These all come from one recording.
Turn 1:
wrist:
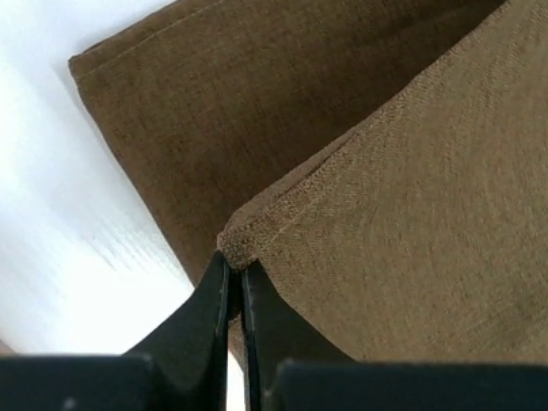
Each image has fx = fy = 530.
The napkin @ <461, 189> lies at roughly 259 mm from the camera.
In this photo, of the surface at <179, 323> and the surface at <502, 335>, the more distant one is the surface at <502, 335>.
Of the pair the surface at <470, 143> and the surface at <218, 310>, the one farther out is the surface at <470, 143>.
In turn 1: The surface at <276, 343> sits 87 mm from the camera.
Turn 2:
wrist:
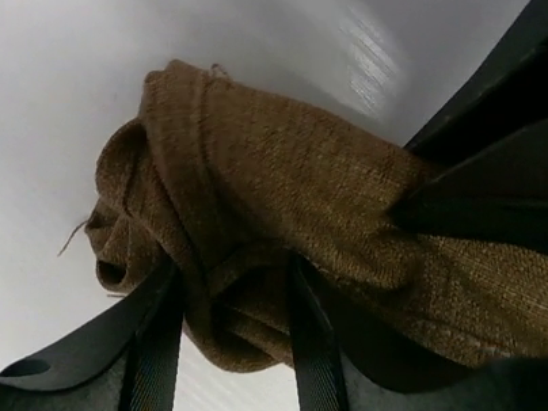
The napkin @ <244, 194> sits 129 mm from the camera.
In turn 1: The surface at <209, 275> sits 129 mm from the camera.
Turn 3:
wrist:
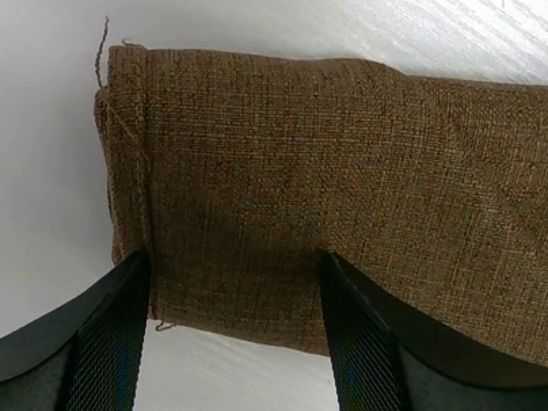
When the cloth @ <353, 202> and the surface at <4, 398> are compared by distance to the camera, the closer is the surface at <4, 398>.
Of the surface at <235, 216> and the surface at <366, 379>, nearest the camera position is the surface at <366, 379>.
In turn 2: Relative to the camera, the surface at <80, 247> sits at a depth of 167 mm.
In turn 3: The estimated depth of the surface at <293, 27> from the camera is 150 mm.
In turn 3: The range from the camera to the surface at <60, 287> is 167 mm.
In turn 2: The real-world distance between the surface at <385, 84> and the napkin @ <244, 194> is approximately 49 mm.
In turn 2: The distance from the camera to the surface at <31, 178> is 159 mm.
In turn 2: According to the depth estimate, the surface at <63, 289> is 173 mm from the camera.
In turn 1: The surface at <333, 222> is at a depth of 254 mm.
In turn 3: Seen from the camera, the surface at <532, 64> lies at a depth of 156 mm.
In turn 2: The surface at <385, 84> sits 143 mm from the camera.
